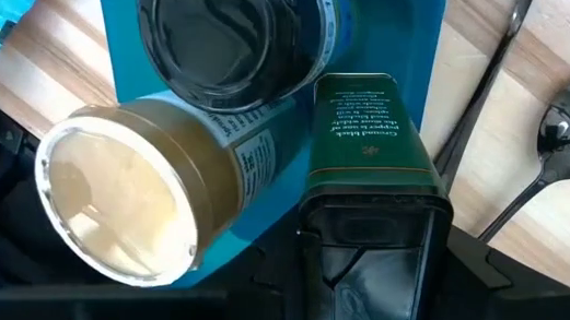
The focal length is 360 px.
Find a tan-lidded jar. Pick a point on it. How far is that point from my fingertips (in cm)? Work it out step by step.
Where the fingertips would meet: at (361, 216), depth ≈ 10.9 cm
Tan-lidded jar: at (153, 167), depth ≈ 9.9 cm
Forward = object depth - fingertip depth = 9.9 - 10.9 = -1.0 cm
Right of the fingertips ≈ -5.9 cm
Down from the fingertips ≈ -1.5 cm
Total distance = √(forward² + right² + down²) = √((-1.0)² + (-5.9)² + (-1.5)²) = 6.2 cm
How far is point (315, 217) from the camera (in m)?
0.072
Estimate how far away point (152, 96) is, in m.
0.116
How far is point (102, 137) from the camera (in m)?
0.099
